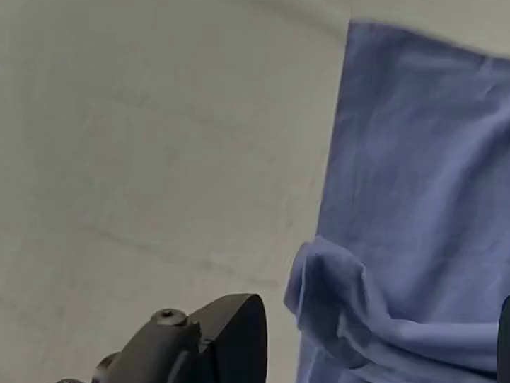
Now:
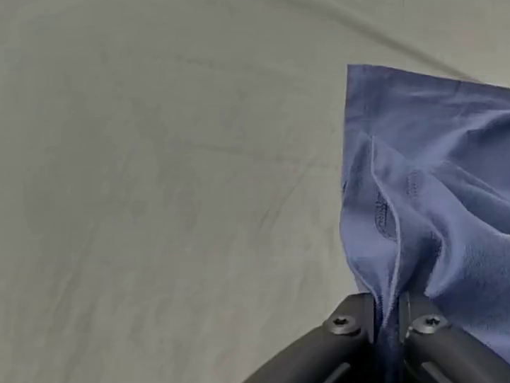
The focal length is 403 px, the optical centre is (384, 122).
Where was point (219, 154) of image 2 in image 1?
[128, 241]
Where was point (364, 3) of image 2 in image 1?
[367, 2]
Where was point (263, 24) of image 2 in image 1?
[222, 34]
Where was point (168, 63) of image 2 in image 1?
[93, 93]
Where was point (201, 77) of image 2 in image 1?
[126, 116]
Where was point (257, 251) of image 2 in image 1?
out of view
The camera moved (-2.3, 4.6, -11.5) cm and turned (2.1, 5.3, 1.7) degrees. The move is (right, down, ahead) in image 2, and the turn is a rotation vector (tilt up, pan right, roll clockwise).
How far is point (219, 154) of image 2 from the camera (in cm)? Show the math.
In image 1: (128, 241)
Lens distortion: too large to triangulate
Depth by eye: about 26.8 cm
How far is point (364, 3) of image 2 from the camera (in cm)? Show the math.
In image 1: (367, 2)
Lens distortion: small
With the camera's turn undone = (367, 2) rotated by (-2.1, -5.3, -1.7) degrees = (326, 18)
Parallax in x = 326 - 364 = -38 px
Pixels from centre = 326 - 384 = -58 px
Depth = (focal length * move right - pixels from centre * move ahead) / parallax = (403 * (-2.3) - (-58) * (-11.5)) / (-38) = (-926.9 - 667) / (-38) = -1593.9 / (-38) = 41.9 cm
